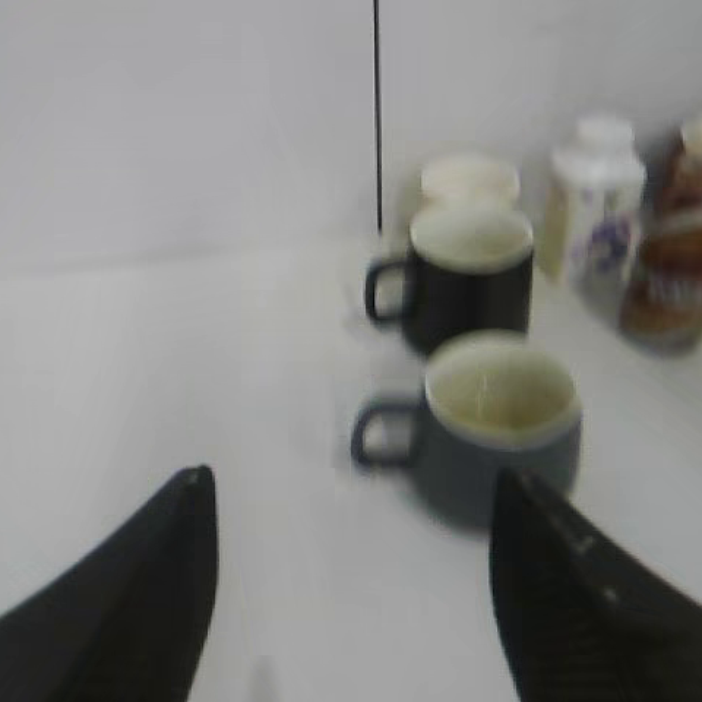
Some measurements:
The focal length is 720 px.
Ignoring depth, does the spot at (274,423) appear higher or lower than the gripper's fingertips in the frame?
In the frame, the spot at (274,423) appears higher than the gripper's fingertips.
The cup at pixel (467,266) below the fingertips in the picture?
No.
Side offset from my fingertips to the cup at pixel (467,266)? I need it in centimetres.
It's 8 cm to the right.
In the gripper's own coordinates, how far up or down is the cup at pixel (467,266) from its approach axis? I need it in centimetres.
Move 5 cm down.
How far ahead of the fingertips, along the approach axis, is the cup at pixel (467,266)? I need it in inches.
I'd say 13 in.
